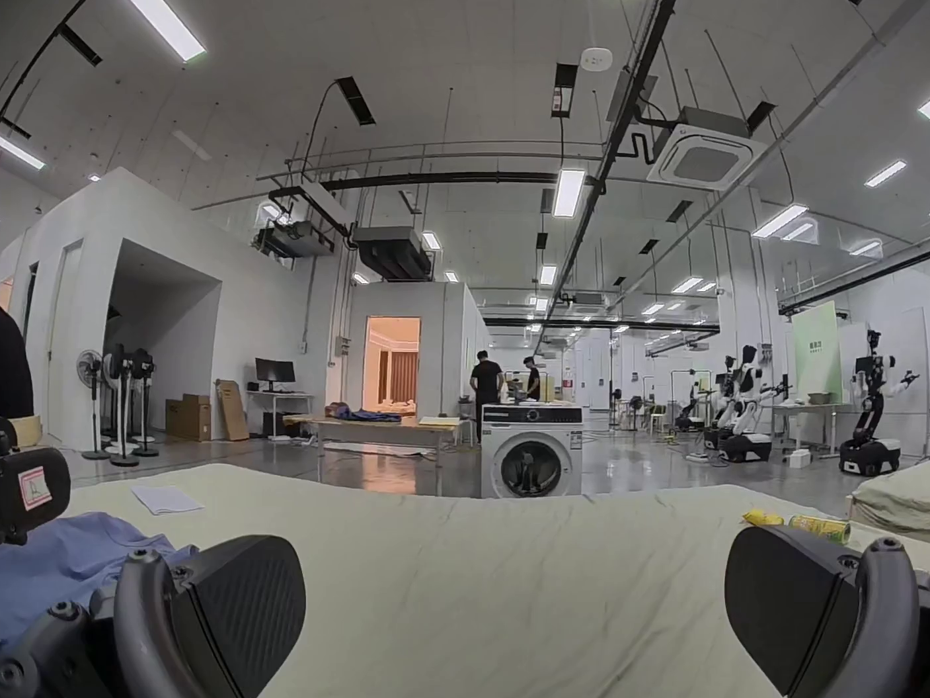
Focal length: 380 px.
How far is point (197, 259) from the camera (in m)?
3.885
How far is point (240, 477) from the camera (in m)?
1.011
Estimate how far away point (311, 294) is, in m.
6.441
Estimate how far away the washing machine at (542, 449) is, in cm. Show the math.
Physical span ≈ 58.3 cm
Edges: (481, 449), (581, 449)
Apparent span = 581 - 481 = 100 px
Distance = focal length * physical span / apparent span = 380 * 58.3 / 100 = 221.5 cm
